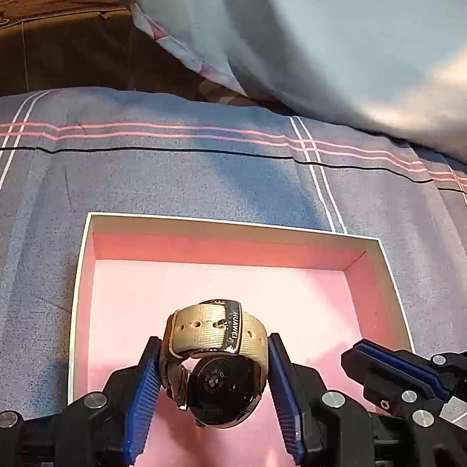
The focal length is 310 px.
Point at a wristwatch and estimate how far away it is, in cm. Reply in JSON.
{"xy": [222, 390], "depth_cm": 12.3}
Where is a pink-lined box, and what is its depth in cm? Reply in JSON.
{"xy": [317, 288], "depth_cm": 23.0}
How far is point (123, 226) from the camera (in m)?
0.170
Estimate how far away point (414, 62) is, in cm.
27.2
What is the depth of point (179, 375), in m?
0.114
